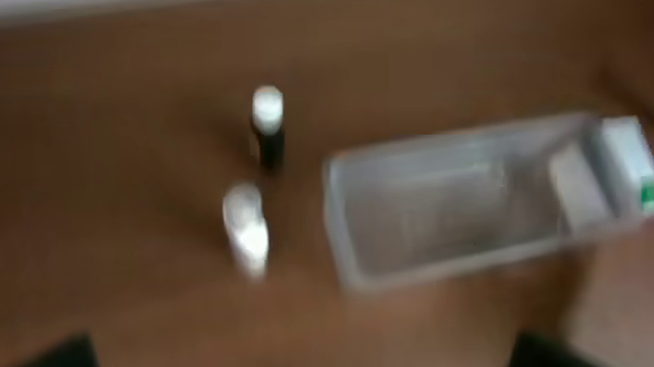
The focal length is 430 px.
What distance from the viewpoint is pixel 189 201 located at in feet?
1.58

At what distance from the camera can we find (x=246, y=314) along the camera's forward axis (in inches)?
17.50

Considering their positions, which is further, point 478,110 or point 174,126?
point 478,110

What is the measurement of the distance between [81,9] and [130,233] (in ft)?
1.06

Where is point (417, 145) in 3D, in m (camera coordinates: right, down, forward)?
(0.116, -0.048, 0.553)

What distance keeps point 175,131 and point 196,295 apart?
0.660 ft

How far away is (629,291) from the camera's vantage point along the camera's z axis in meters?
0.52

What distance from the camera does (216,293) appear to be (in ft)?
1.47

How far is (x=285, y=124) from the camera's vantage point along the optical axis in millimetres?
537

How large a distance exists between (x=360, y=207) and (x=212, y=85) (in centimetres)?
24.3

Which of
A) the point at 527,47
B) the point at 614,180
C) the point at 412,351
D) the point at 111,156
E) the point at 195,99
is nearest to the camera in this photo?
the point at 412,351

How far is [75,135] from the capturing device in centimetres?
49.1

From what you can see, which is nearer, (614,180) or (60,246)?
(60,246)

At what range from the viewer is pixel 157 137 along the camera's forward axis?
50.5cm

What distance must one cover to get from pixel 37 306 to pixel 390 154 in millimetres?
430

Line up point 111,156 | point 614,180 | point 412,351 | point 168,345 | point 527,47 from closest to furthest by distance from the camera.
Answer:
point 168,345 < point 412,351 < point 111,156 < point 614,180 < point 527,47

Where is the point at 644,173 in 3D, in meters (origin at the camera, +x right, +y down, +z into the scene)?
(0.402, -0.013, 0.555)

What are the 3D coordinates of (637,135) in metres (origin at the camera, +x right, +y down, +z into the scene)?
(0.408, -0.063, 0.576)

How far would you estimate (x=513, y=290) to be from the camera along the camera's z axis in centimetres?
50.1

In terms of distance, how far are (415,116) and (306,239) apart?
22.4 cm

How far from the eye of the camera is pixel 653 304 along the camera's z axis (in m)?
0.52

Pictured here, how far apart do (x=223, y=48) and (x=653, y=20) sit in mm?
678

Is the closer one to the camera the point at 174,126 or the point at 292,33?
the point at 174,126
